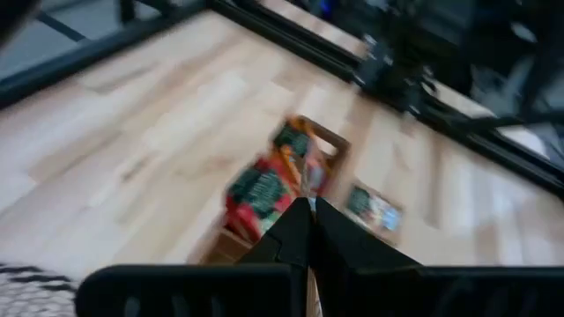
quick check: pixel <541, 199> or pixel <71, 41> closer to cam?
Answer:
Pixel <71, 41>
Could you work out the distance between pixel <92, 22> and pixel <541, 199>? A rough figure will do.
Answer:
0.78 metres
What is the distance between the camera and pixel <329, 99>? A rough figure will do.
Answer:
0.47 metres
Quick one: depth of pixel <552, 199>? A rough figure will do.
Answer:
0.49 metres
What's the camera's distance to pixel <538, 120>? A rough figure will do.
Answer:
0.45 metres
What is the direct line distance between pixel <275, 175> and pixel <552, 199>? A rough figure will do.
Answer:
0.54 metres
